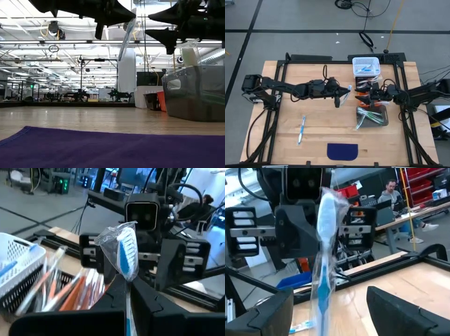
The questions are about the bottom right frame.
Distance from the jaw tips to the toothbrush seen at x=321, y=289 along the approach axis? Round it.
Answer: It's 0.03 metres.
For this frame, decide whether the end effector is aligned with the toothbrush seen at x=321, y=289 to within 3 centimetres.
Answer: yep
